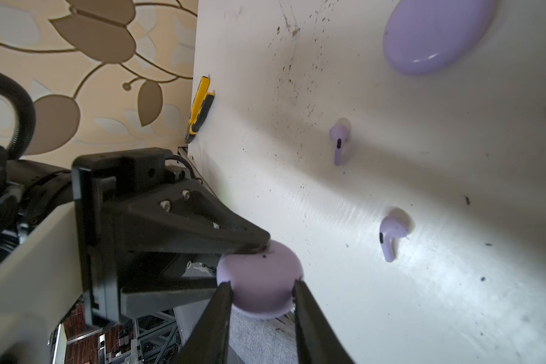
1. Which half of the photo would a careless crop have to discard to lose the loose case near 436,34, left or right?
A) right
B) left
A
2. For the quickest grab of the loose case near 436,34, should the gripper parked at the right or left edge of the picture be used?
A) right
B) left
A
